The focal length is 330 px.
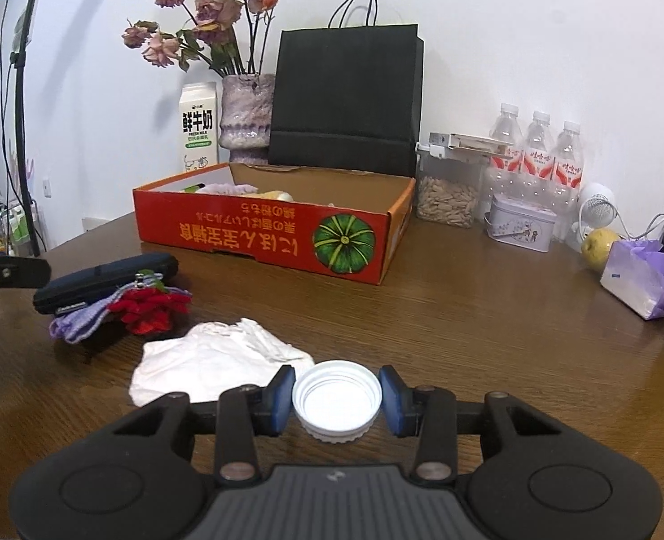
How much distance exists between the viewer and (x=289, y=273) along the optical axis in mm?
329

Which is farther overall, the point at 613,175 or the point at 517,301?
the point at 613,175

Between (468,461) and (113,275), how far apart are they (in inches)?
10.92

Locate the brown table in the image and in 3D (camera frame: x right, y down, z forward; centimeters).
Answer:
[471, 329], at (11.5, 4.8, 25.7)

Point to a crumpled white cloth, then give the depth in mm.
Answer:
(211,361), 190 mm

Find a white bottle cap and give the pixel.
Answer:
[336,400]

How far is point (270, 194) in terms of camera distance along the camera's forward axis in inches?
15.95

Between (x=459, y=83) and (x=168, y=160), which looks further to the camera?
(x=168, y=160)

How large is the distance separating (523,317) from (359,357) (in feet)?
0.56

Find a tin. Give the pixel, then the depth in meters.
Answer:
[521,228], 0.450 meters

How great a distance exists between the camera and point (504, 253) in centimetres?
43.1

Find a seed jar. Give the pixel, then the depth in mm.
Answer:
(446,194), 503 mm

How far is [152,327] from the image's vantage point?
21.1 cm

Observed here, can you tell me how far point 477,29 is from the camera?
0.46 metres

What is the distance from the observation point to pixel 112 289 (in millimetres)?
228

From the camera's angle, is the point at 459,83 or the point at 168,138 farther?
the point at 168,138

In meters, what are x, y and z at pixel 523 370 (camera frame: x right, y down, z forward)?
(0.143, 0.073, 0.210)

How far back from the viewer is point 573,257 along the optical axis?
1.462 feet

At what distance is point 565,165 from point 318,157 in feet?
1.44

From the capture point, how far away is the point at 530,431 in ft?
0.23

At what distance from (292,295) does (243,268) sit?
74mm

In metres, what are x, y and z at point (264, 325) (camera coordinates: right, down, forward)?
(-0.052, 0.042, 0.250)

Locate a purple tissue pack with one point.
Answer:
(641, 285)
